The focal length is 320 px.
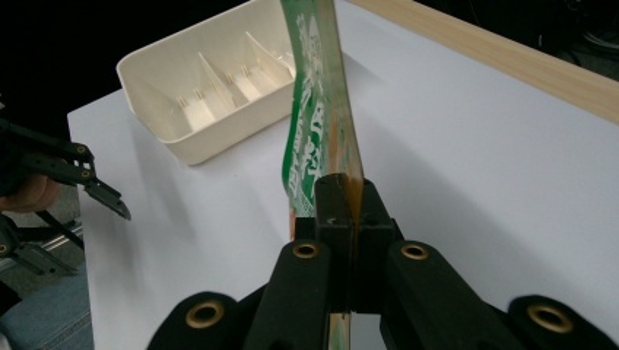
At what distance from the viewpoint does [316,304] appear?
2.16 inches

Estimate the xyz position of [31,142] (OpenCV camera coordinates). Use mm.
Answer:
(-226, -27, 256)

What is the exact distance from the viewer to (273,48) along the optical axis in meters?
0.466

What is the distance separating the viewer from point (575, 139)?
0.298 metres

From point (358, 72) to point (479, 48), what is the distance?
0.186m

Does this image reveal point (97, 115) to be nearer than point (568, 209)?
No

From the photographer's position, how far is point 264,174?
0.349 meters

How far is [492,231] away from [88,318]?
1.594ft

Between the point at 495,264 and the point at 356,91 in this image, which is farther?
the point at 356,91

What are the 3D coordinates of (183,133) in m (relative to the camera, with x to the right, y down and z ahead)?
(-0.164, -0.054, 0.413)

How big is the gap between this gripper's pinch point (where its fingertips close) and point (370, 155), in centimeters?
23.3

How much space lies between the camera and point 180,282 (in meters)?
0.287

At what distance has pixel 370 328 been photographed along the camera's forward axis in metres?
0.232

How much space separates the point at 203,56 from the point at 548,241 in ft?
1.406

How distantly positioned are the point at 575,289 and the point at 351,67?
0.345 m

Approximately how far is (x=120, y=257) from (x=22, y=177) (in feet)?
0.361

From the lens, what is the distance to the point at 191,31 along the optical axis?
0.399m

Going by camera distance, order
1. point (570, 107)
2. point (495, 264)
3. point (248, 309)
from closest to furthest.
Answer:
point (248, 309), point (495, 264), point (570, 107)

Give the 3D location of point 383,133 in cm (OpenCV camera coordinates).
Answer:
(8.2, -4.6, 35.2)

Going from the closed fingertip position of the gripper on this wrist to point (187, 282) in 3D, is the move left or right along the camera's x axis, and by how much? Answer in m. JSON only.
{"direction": "left", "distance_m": 0.119}

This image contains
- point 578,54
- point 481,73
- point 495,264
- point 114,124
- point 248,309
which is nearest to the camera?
point 248,309

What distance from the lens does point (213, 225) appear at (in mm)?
320

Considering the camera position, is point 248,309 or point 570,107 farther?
point 570,107

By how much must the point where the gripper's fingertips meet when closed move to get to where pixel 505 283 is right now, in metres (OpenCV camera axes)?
(0.137, 0.074, 0.122)

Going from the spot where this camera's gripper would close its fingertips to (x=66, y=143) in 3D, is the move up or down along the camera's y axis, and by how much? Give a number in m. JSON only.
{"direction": "up", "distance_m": 0.033}

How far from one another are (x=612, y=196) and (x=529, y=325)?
29.8 cm

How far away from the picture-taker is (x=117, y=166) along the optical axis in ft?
1.329
